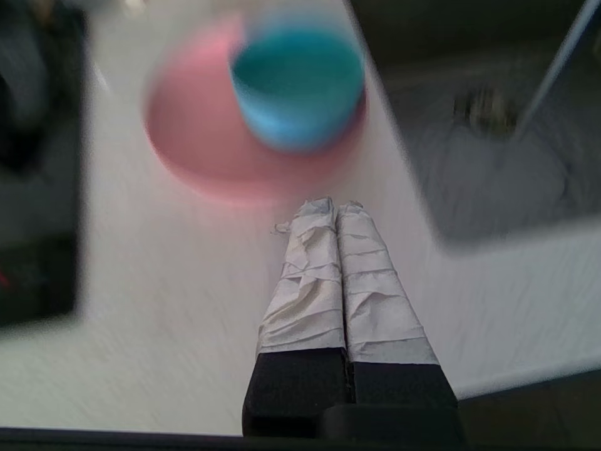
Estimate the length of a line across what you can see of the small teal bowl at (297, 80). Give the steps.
Physical size ≈ 12.1 cm
Endpoints: (297, 25), (297, 152)
Apparent size = 152 - 25 = 127 px
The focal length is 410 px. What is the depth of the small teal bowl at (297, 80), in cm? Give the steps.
Distance = focal length · physical size / apparent size = 410 · 12.1 / 127 = 39.1 cm
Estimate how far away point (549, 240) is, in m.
0.33
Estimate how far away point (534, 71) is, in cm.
68.6
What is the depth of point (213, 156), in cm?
36.2
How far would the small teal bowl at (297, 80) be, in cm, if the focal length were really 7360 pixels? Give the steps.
Distance = focal length · physical size / apparent size = 7360 · 12.1 / 127 = 701.2 cm
